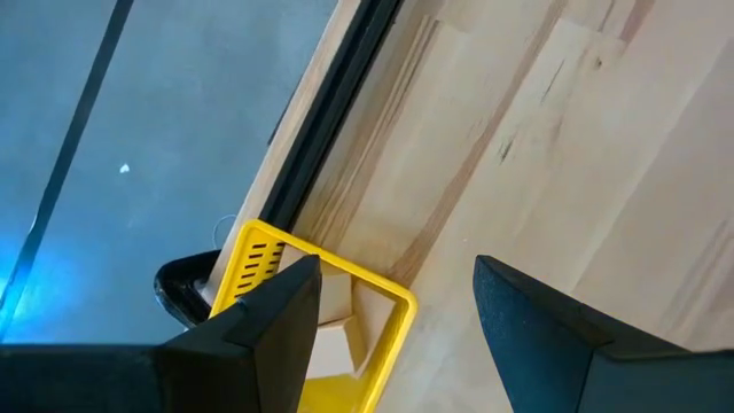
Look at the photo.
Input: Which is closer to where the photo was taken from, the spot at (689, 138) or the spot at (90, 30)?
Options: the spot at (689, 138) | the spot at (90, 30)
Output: the spot at (689, 138)
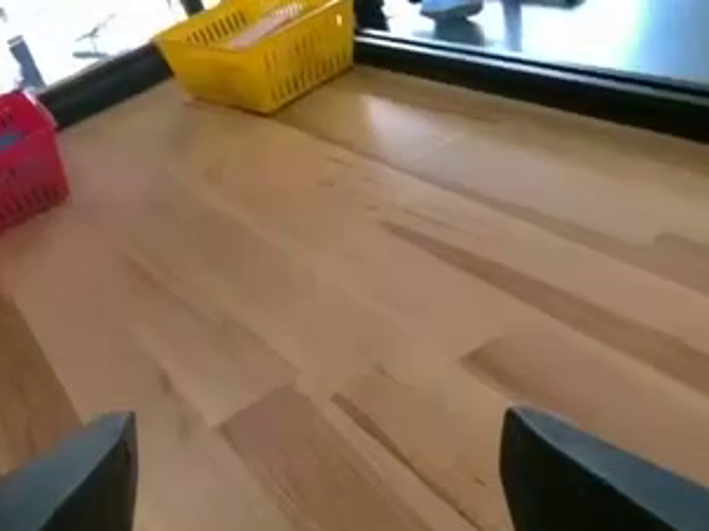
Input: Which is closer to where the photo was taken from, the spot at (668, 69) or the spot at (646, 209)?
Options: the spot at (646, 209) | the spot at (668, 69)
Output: the spot at (646, 209)
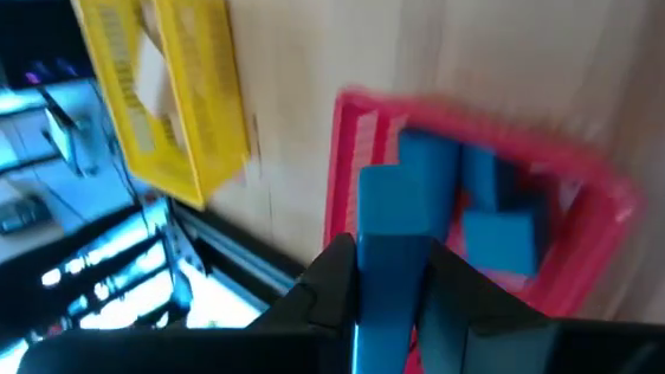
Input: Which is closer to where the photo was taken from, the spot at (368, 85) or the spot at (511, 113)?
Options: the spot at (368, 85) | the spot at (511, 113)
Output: the spot at (511, 113)
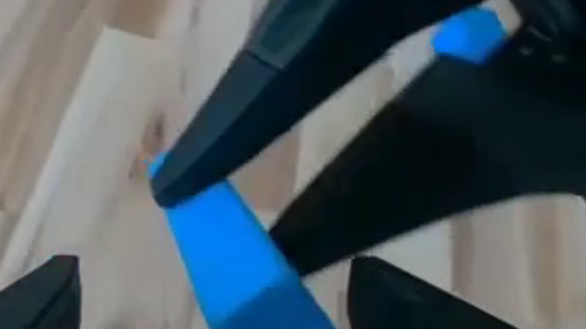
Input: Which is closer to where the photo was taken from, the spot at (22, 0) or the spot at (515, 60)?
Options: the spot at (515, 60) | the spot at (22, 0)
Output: the spot at (515, 60)
